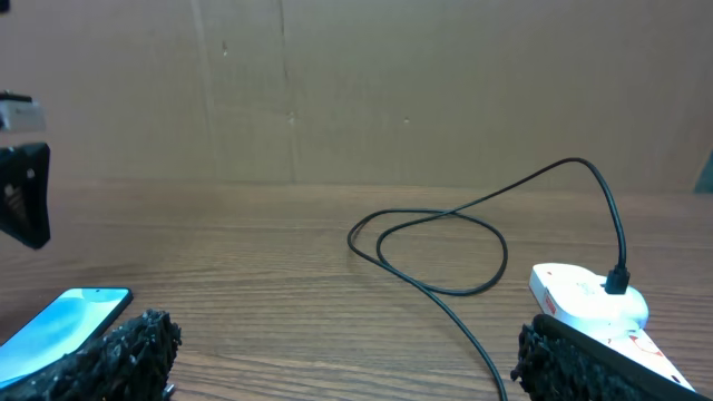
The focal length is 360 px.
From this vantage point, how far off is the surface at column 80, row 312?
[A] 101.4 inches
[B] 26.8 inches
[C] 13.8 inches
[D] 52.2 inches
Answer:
[C]
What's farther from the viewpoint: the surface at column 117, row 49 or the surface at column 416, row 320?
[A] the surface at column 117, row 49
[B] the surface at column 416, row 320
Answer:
[A]
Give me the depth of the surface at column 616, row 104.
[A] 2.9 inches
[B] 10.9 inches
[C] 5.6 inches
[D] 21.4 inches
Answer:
[D]
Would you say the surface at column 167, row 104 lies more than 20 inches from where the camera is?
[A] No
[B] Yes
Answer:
[B]
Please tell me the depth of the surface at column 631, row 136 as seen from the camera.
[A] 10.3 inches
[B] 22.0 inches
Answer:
[B]
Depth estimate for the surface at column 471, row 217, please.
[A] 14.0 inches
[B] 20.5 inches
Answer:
[B]
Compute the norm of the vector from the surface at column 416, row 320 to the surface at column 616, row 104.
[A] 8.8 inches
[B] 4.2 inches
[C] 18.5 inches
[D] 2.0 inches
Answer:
[C]
